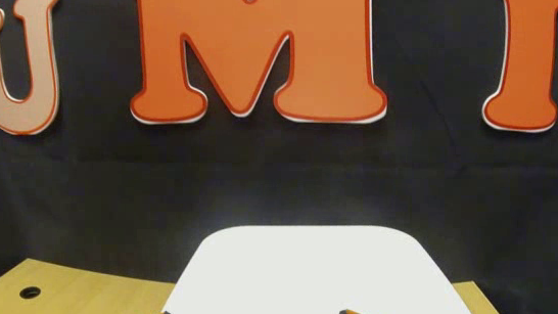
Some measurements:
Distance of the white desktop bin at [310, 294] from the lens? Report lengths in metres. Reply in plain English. It's about 0.204m away.
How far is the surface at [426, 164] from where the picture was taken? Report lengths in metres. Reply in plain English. It's about 0.435m away.
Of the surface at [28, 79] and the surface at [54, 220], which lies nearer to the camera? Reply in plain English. Looks like the surface at [28, 79].
